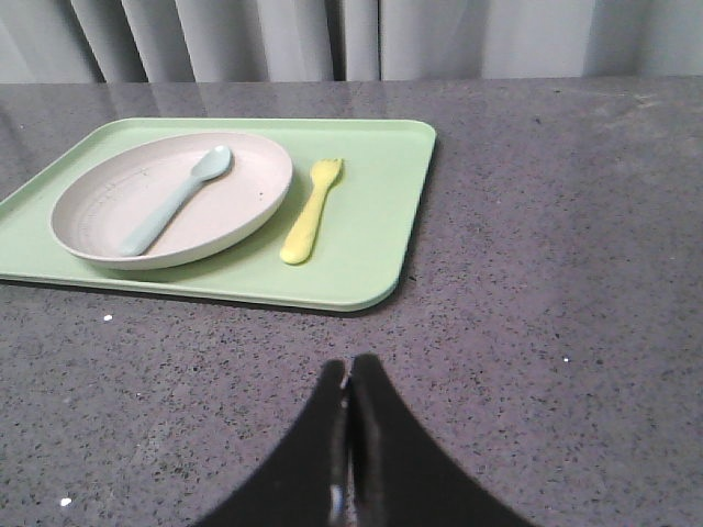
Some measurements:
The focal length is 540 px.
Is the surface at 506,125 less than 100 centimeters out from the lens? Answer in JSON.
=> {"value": true}
